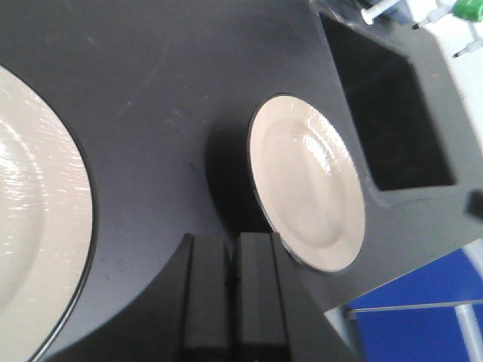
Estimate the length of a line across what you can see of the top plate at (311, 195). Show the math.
True size ≈ 21.5 cm
Endpoints: (272, 98), (341, 269)
Size in pixels = √((341 − 272)² + (269 − 98)²) = 184 px
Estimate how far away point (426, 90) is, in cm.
113.0
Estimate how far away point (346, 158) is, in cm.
53.0
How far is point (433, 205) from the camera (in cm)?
83.2
